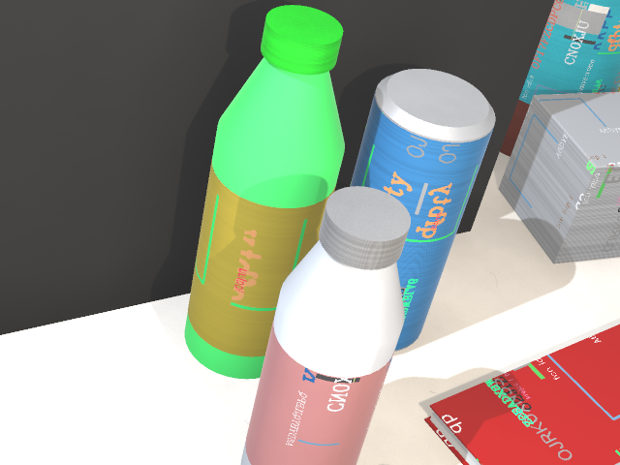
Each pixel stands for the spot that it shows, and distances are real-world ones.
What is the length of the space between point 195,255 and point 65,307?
6.6cm

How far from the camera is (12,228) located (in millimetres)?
452

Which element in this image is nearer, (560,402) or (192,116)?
(192,116)

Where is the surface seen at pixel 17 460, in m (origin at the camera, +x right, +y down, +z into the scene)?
(-0.119, 0.093, 0.438)

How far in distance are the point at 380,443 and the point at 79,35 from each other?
219 millimetres

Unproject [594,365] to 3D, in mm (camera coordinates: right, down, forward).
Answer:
(141, 66, 532)

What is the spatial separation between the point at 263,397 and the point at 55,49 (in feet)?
0.508

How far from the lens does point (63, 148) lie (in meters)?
0.438

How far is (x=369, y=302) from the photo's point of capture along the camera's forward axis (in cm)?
37.6

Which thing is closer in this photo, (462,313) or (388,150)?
(388,150)

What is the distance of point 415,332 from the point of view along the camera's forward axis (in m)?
0.523

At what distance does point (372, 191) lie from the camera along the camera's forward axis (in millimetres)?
382

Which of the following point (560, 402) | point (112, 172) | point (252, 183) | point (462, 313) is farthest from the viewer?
point (462, 313)

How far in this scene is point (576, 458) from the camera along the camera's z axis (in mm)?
482

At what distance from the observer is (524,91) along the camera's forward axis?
2.157 feet

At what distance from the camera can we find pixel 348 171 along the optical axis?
20.95 inches

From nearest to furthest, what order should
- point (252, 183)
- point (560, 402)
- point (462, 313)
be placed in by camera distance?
point (252, 183) → point (560, 402) → point (462, 313)

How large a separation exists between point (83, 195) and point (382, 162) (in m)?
0.128

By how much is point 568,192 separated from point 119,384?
0.266 meters

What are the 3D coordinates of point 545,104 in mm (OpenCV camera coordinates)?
(133, -72, 604)

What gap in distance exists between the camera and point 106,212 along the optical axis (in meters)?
0.472

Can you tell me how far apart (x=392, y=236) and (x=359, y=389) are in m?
0.066
